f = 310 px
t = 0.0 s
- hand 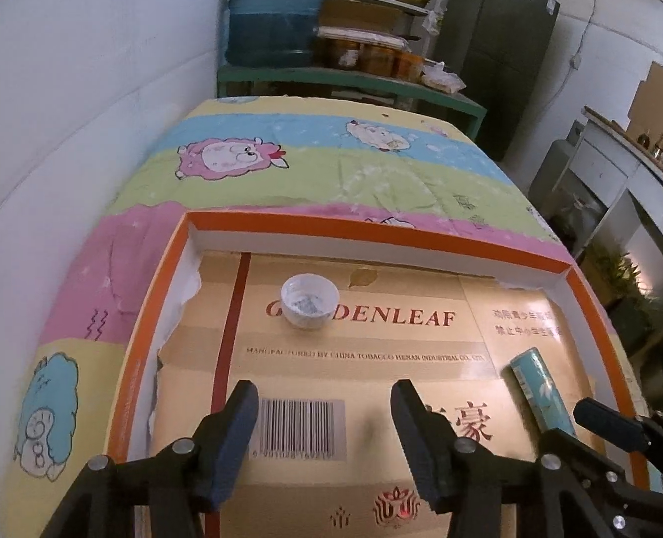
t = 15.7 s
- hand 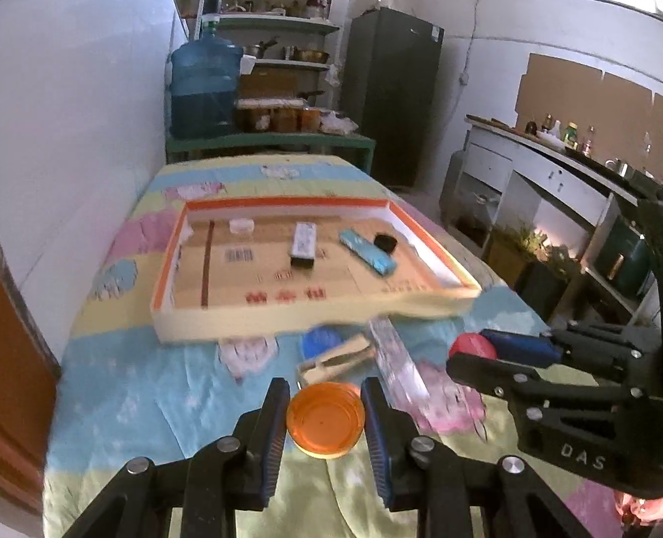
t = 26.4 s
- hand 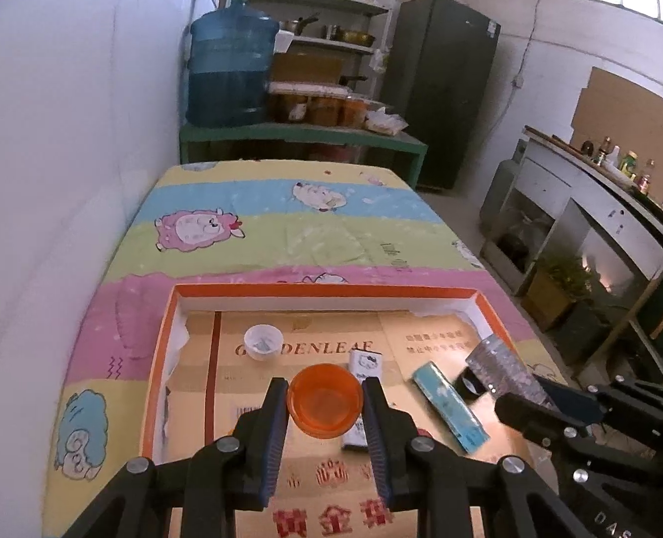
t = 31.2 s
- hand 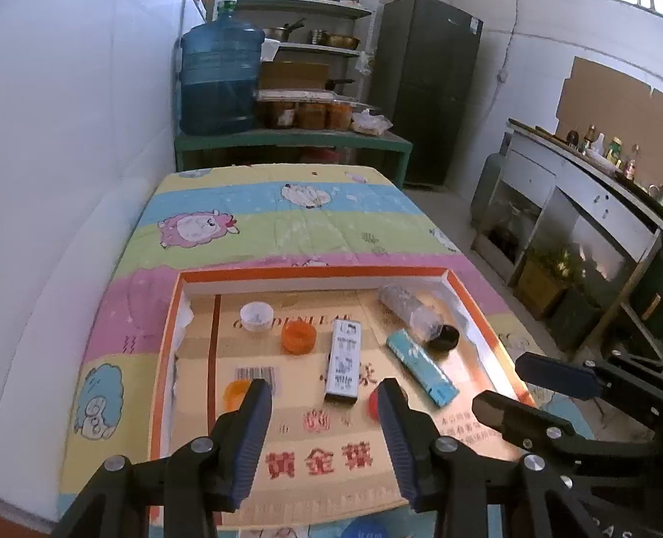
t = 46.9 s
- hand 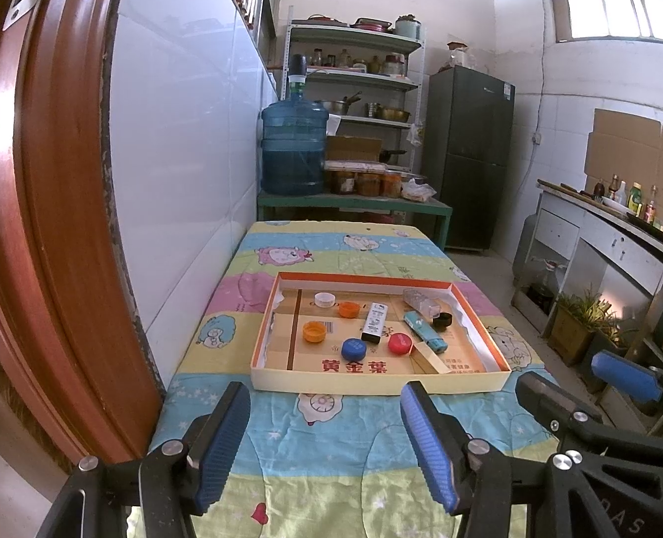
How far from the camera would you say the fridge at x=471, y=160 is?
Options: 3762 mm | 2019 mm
2019 mm
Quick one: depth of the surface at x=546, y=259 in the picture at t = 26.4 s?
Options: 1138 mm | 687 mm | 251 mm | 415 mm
1138 mm
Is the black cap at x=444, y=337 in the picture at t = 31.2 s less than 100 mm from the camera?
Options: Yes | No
No
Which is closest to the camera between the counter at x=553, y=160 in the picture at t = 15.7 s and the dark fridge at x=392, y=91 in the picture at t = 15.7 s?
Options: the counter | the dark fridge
the counter
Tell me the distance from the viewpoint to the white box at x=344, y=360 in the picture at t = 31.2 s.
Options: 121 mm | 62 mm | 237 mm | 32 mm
237 mm
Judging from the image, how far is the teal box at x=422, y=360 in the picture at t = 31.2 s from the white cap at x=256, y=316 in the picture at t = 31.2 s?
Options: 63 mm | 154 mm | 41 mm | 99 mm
154 mm
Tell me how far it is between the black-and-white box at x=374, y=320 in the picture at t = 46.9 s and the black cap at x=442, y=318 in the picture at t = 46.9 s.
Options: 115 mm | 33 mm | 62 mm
115 mm
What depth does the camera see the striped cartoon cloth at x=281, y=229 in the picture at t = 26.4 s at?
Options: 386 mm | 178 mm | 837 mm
386 mm
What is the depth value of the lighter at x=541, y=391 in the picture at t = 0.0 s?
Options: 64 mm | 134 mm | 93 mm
134 mm
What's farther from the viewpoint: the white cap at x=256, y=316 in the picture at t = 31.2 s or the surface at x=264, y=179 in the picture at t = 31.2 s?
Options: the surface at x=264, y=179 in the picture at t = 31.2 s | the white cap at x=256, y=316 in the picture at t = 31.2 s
the surface at x=264, y=179 in the picture at t = 31.2 s
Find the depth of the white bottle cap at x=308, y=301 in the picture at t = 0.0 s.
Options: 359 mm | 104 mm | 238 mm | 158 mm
158 mm
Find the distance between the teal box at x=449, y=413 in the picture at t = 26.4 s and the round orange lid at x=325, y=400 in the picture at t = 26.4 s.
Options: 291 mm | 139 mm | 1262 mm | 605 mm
139 mm
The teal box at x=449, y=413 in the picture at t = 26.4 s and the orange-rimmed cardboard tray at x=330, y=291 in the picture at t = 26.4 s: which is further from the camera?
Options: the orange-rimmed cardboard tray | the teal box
the orange-rimmed cardboard tray
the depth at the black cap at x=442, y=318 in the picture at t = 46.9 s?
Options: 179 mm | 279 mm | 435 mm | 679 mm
435 mm
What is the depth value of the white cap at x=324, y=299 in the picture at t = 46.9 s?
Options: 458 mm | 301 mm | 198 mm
458 mm
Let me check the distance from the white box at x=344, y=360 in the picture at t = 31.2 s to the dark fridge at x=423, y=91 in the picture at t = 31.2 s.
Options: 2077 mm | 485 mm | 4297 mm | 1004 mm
2077 mm
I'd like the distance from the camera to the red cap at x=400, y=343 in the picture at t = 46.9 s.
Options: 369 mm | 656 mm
369 mm
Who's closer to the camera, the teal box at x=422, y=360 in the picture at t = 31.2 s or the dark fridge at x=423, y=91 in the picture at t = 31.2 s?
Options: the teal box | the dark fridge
the teal box
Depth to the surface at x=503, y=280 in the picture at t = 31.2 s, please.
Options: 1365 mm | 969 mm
1365 mm
